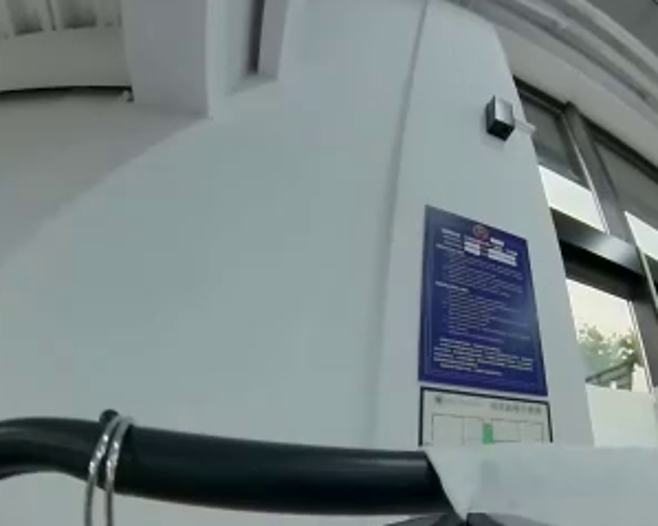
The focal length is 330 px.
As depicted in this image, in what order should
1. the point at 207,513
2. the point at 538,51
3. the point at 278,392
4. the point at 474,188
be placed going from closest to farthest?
the point at 207,513, the point at 278,392, the point at 474,188, the point at 538,51

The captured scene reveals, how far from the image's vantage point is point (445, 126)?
3.556 feet

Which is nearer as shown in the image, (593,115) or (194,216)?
(194,216)

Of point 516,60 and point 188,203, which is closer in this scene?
point 188,203

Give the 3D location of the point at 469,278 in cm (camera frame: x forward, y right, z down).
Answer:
(70.7, 30.9, 2.5)

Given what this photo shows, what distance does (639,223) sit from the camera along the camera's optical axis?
187.9cm

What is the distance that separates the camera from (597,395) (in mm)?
928

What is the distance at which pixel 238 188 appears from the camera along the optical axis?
31.40 inches

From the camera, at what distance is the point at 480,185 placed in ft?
3.027

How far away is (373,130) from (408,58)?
667 mm

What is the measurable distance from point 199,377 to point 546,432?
25.93 inches

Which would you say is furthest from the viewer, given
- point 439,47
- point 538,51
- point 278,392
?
point 538,51

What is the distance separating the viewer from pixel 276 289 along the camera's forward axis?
0.649 meters

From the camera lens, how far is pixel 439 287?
0.681 meters

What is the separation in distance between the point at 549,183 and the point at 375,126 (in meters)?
1.384

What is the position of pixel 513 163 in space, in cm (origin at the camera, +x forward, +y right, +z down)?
(104.4, 59.9, -37.4)

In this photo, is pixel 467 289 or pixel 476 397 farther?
pixel 467 289

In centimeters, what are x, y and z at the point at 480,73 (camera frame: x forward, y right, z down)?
(147.8, 64.6, -95.8)

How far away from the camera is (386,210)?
80.4cm

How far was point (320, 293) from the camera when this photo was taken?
65.0 cm

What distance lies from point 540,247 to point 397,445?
69.0cm

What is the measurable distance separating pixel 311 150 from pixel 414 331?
21.54 inches

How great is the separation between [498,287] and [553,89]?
286.0cm
